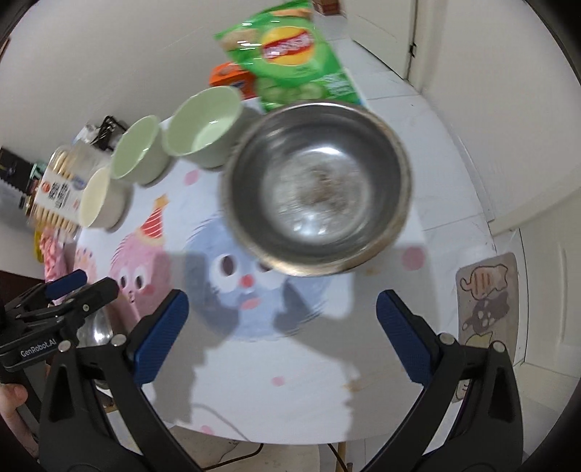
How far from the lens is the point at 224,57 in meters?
0.695

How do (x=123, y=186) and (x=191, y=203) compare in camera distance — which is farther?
(x=123, y=186)

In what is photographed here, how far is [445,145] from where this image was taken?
832 millimetres

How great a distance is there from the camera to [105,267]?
0.310 m

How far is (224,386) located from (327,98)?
34.8cm

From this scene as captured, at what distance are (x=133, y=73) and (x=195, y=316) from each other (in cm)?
99.4

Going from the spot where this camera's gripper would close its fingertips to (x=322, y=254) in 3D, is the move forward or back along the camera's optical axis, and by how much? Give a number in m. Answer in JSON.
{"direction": "forward", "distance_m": 0.069}

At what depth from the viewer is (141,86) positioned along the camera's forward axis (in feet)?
2.273

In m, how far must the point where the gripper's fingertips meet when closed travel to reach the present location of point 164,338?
0.073

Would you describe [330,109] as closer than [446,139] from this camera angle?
Yes

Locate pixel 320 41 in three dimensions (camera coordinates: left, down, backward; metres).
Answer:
(-0.045, -0.213, -0.185)

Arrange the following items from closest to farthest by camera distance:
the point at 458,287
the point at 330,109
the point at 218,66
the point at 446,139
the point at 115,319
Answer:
the point at 330,109 < the point at 115,319 < the point at 218,66 < the point at 458,287 < the point at 446,139

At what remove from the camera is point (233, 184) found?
21.2cm

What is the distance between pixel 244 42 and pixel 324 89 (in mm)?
115

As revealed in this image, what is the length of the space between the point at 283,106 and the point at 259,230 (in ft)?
0.442

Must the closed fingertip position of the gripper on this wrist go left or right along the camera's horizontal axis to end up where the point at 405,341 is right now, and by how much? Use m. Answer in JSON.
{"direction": "right", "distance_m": 0.050}

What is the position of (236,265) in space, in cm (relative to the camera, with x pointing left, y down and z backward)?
(5.0, 4.2, -24.4)

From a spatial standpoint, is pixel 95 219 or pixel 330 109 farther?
pixel 95 219

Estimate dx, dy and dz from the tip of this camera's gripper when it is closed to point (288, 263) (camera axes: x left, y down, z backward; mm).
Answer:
(-5, -9, -46)

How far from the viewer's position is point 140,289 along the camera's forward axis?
0.898 feet

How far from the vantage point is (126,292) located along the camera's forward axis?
11.05 inches

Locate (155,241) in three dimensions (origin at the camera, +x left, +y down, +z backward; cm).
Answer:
(18.0, 1.9, -28.5)

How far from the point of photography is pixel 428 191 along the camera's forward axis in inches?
32.09

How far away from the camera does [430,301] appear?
0.181 m

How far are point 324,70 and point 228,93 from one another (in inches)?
5.06

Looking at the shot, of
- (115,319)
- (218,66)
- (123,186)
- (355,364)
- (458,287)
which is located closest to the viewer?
(355,364)

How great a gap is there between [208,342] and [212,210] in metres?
0.163
